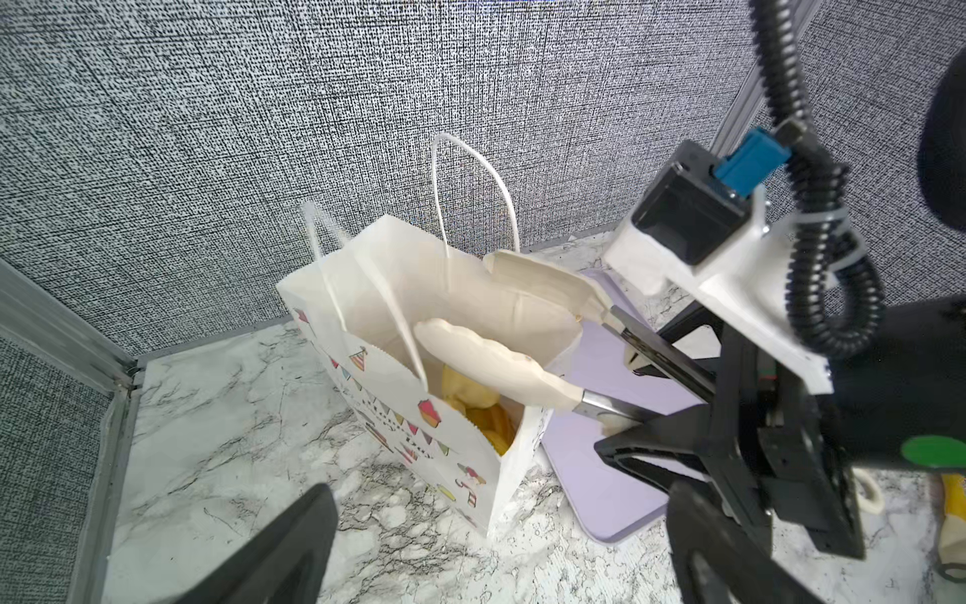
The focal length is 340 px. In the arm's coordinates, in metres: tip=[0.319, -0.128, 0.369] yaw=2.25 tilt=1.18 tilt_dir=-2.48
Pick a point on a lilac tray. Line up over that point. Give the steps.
Lilac tray: pixel (615, 504)
Going straight down, the gripper lands at: (473, 590)
Offset right in the picture ≈ 0.176 m
Offset up in the picture ≈ 0.080 m
Picture right, in the arm's axes = (cos(yaw), sin(yaw)) = (cos(2.25), sin(2.25)) = (-0.628, 0.778)
Picture up, in the arm's axes = (-sin(yaw), cos(yaw)) = (-0.778, -0.628)
Move = offset right · picture right + offset up · picture up = 0.176 · (-0.628, 0.778) + 0.080 · (-0.778, -0.628) = (-0.173, 0.087) m
New position = tip + move = (0.319, -0.128) + (-0.173, 0.087) = (0.146, -0.041) m
Length of the move = √((-0.173)² + 0.087²) = 0.194 m
Lined up already (within 0.02 m)? 0.194 ≥ 0.02, so no
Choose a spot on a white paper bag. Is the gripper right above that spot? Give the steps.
White paper bag: pixel (440, 284)
Going straight down, the gripper lands at: (473, 590)
Offset right in the picture ≈ -0.041 m
Offset up in the picture ≈ 0.202 m
Picture right, in the arm's axes = (cos(yaw), sin(yaw)) = (cos(2.25), sin(2.25)) = (-0.628, 0.778)
Picture up, in the arm's axes = (-sin(yaw), cos(yaw)) = (-0.778, -0.628)
Move = offset right · picture right + offset up · picture up = -0.041 · (-0.628, 0.778) + 0.202 · (-0.778, -0.628) = (-0.131, -0.159) m
New position = tip + move = (0.319, -0.128) + (-0.131, -0.159) = (0.188, -0.287) m
Length of the move = √((-0.131)² + (-0.159)²) = 0.206 m
Lined up (within 0.02 m)? 0.206 ≥ 0.02, so no
